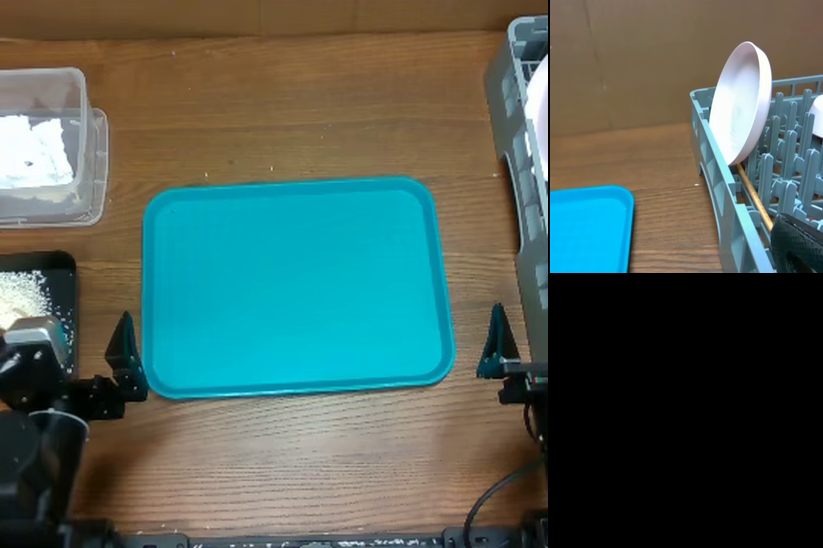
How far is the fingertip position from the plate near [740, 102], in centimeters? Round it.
33 centimeters
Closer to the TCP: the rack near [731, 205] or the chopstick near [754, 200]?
the rack
